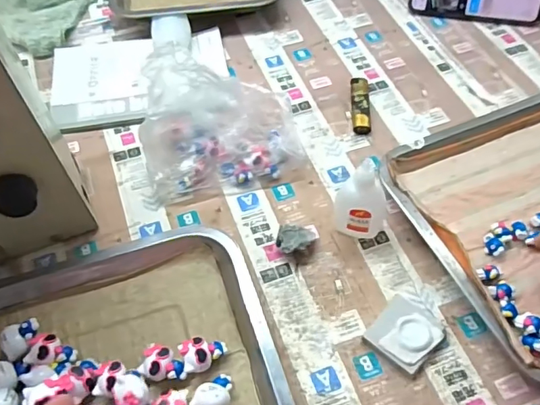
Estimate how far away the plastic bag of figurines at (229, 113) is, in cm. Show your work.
Endpoints: (167, 15), (166, 205)
Actual size ≈ 18.0 cm
Size in the image = √((167 − 166)² + (205 − 15)²) = 190 px
Focal length ≈ 490 px
Distance = focal length × actual size ÷ size in the image = 490 × 18.0 ÷ 190 = 46.4 cm
